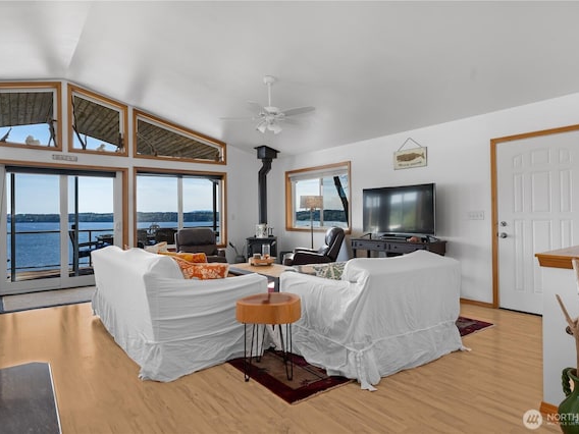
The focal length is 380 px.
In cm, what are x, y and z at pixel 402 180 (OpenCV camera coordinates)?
(166, -53, 560)

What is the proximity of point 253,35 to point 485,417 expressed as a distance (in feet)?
12.2

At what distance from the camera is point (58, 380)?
268 centimetres

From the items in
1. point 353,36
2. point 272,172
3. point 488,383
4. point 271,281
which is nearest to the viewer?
point 488,383

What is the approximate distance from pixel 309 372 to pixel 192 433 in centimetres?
98

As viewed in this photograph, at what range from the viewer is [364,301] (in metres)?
2.51

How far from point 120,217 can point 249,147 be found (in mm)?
2796

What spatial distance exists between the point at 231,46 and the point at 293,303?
9.62 ft

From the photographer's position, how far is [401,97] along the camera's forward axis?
4.61 meters

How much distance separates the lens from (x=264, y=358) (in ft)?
9.98

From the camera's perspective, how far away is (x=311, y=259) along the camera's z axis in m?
5.49

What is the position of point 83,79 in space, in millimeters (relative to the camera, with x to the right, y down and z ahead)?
(-3227, -2144, 5962)

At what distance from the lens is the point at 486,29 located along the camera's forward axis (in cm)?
316

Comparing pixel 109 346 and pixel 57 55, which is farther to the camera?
pixel 57 55

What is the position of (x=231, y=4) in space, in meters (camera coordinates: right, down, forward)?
(-0.52, -1.91, 3.42)

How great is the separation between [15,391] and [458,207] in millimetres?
4876

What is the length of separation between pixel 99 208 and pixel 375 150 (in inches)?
185

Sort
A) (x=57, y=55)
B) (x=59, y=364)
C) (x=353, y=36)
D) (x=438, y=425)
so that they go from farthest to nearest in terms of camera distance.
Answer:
(x=57, y=55)
(x=353, y=36)
(x=59, y=364)
(x=438, y=425)

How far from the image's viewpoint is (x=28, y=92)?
19.6 feet

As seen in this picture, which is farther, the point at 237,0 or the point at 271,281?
the point at 271,281

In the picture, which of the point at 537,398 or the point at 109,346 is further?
the point at 109,346

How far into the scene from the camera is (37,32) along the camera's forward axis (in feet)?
14.2

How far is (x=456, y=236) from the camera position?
496 centimetres
